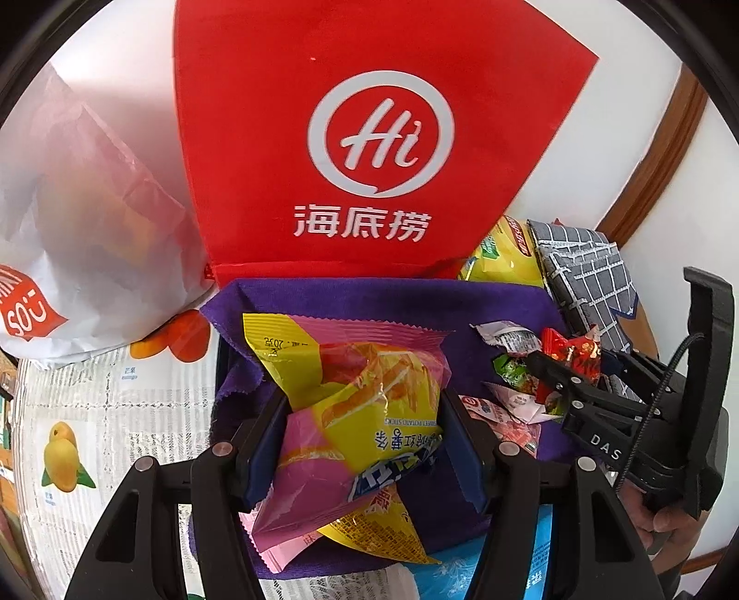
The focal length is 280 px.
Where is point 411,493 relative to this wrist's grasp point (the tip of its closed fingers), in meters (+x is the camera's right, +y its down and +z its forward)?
(0.033, 0.087, 0.042)

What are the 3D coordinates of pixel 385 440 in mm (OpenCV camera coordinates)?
(7, 39, 86)

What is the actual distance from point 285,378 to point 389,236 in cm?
14.0

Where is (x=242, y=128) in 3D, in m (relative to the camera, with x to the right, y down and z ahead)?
(-0.063, -0.098, 0.110)

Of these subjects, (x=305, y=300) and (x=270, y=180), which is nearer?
(x=270, y=180)

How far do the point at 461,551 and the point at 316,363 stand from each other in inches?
5.61

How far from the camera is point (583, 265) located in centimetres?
31.9

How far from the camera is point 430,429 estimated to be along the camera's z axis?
9.4 cm

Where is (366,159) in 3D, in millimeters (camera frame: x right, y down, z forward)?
(1, -93, 144)

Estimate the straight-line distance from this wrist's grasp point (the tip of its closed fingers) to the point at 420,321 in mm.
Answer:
136

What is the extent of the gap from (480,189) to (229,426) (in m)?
0.222

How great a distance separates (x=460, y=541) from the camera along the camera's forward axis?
0.423 feet

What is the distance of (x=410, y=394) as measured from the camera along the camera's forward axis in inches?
3.69

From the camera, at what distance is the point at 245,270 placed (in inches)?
7.89

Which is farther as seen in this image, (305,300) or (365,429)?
(305,300)

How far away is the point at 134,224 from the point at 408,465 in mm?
207

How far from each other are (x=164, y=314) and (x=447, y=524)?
0.268 m

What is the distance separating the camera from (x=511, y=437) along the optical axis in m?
0.195

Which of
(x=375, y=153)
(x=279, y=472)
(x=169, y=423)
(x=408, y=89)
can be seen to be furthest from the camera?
(x=169, y=423)

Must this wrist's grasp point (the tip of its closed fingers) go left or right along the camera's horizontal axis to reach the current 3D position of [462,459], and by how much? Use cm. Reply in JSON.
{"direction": "right", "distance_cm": 3.1}

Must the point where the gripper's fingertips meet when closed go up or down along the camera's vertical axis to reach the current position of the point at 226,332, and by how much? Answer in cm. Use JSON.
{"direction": "up", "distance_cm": 2.7}

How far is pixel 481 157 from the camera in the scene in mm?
148

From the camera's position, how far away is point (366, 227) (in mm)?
190

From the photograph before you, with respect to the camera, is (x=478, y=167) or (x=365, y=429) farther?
(x=478, y=167)

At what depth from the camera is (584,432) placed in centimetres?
10.6

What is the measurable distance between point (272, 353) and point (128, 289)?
14.2cm

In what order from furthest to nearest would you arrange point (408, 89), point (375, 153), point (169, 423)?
point (169, 423), point (375, 153), point (408, 89)
